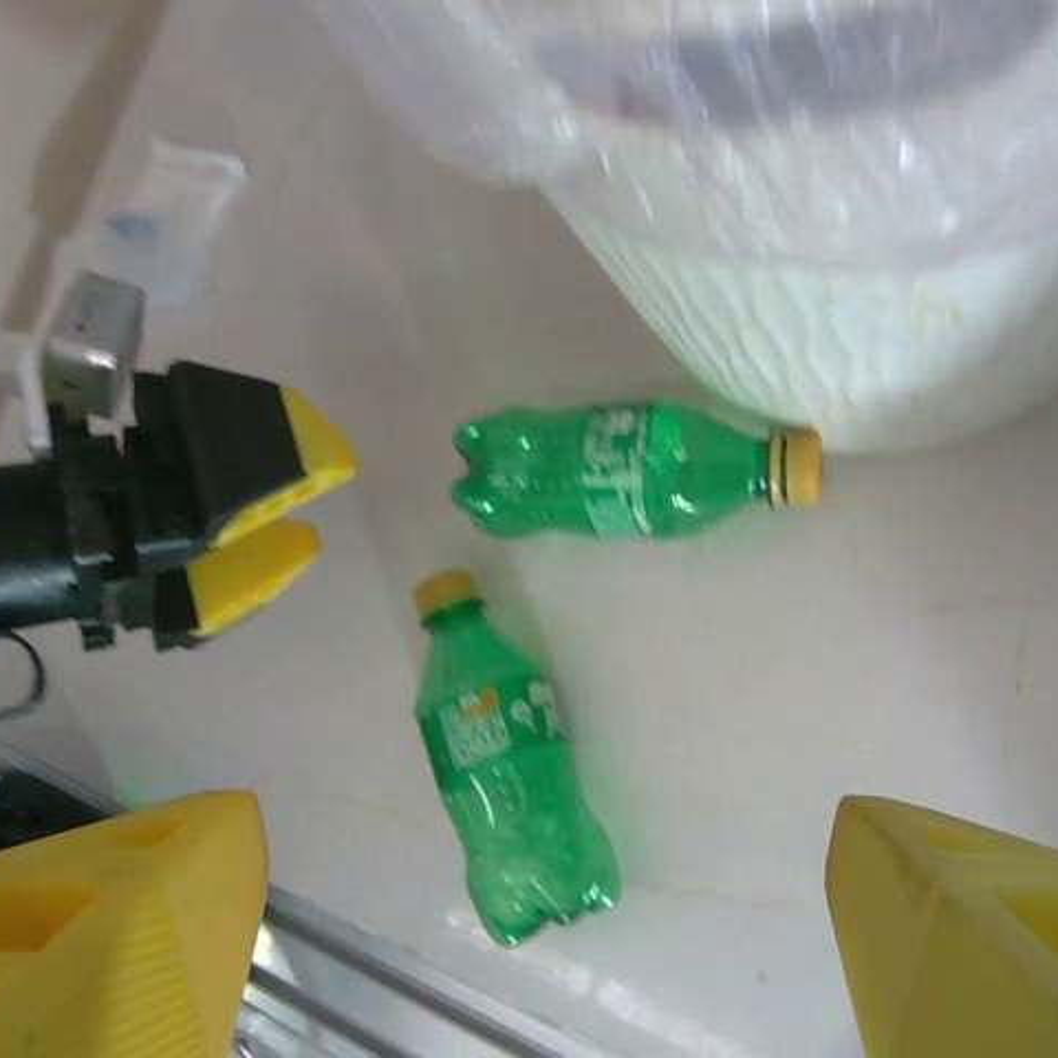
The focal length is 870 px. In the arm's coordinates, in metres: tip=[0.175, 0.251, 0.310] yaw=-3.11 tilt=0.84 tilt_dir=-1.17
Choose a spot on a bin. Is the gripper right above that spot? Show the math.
Bin: at (871, 289)
Going straight down, the gripper lands at: (815, 805)
Gap right in the picture ≈ 0.041 m
Gap up in the picture ≈ 0.129 m
Picture right, in the arm's axes = (cos(yaw), sin(yaw)) = (cos(-3.11), sin(-3.11)) = (-1.000, -0.032)
Picture up, in the arm's axes = (-sin(yaw), cos(yaw)) = (0.032, -1.000)
Move = gap right × picture right + gap up × picture up = 0.041 × (-1.000, -0.032) + 0.129 × (0.032, -1.000) = (-0.037, -0.130) m
Target = tip + move = (0.175, 0.251) + (-0.037, -0.130) = (0.138, 0.121) m
Length of the move = √((-0.037)² + (-0.130)²) = 0.135 m
Lined up (within 0.02 m)? 0.135 ≥ 0.02, so no
